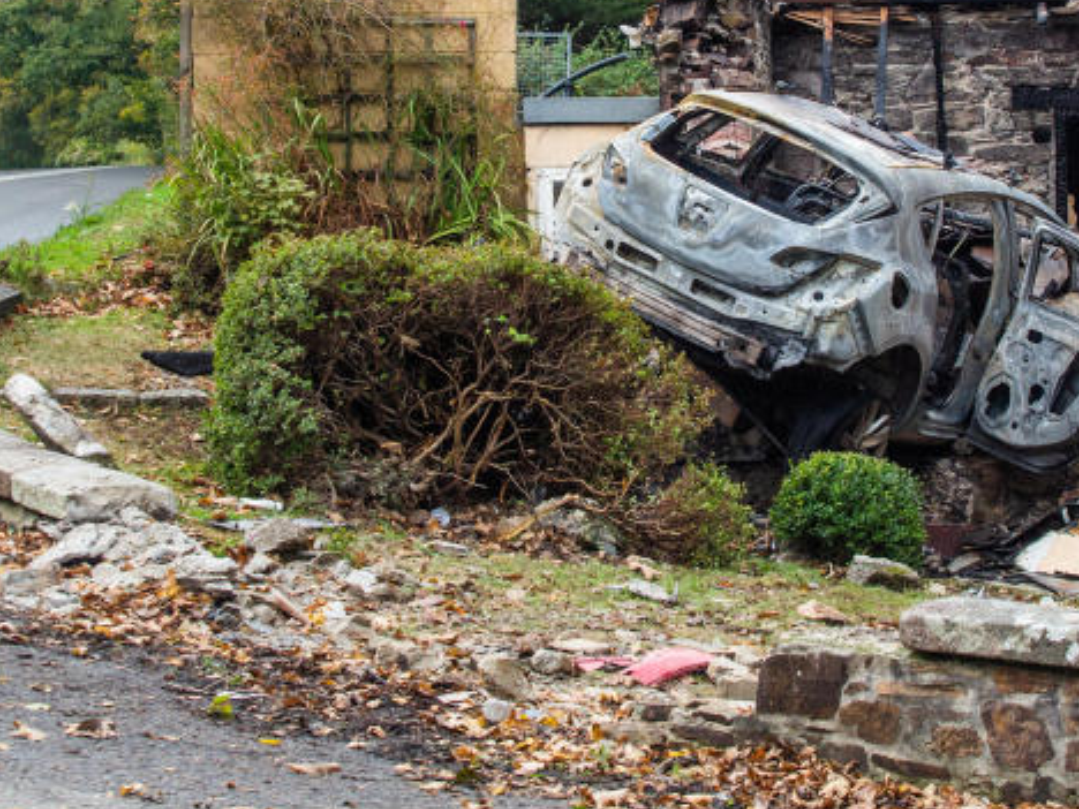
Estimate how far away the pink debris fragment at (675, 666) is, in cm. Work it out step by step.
Edges: (629, 677), (709, 652)
Actual span ≈ 29.6 cm
Apparent span = sqrt((709 - 629)^2 + (677 - 652)^2) = 84 px
Focal length ≈ 2030 px
Distance from the camera = focal length * actual span / apparent span = 2030 * 29.6 / 84 = 715.3 cm
